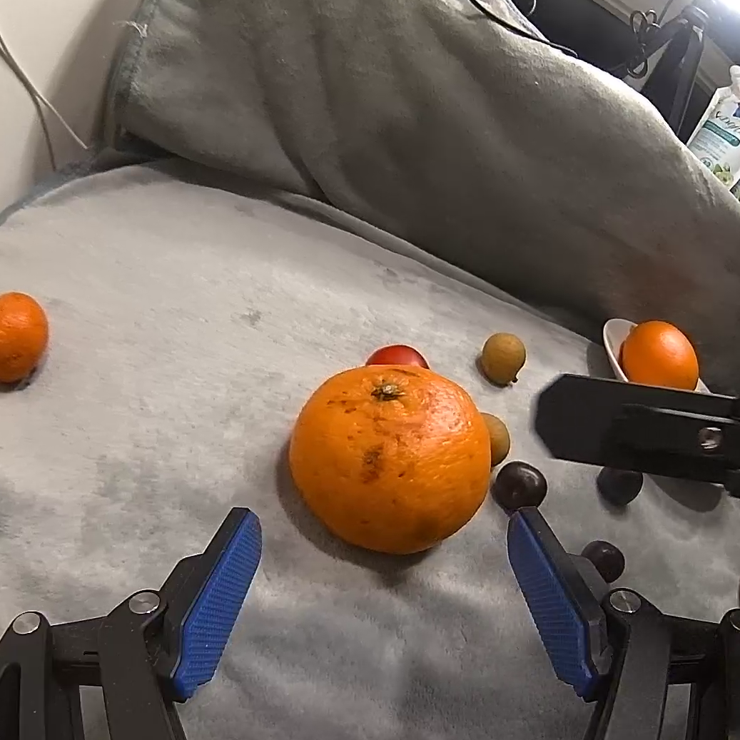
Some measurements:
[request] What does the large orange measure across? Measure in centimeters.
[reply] Approx. 7.0cm
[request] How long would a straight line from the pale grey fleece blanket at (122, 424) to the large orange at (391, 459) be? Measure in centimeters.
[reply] Approx. 10.2cm
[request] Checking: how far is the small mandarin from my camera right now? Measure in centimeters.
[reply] Approx. 12.1cm
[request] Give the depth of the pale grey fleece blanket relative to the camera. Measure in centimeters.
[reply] Approx. 14.4cm
